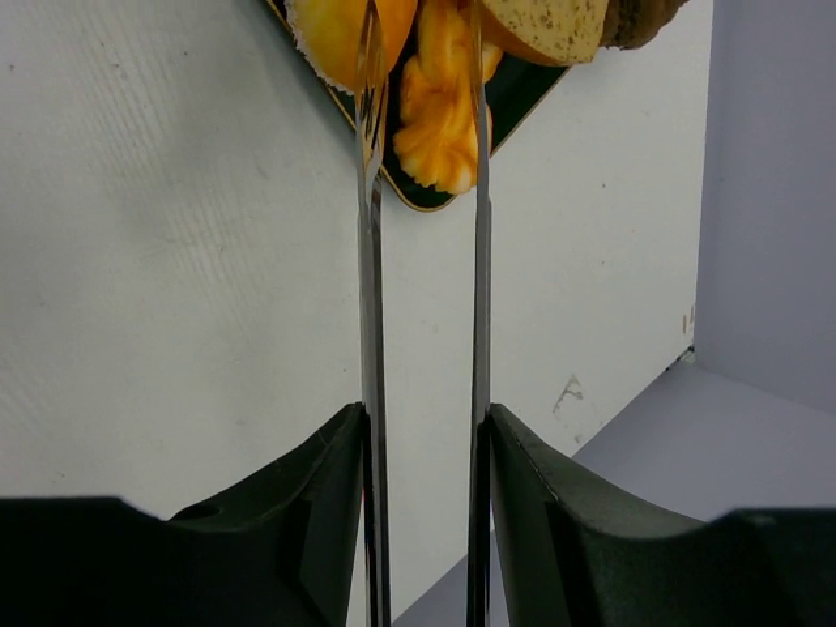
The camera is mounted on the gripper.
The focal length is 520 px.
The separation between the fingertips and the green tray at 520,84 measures 11.1 inches.
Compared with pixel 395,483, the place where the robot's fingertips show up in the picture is higher.
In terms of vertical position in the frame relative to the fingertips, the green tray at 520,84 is further up.
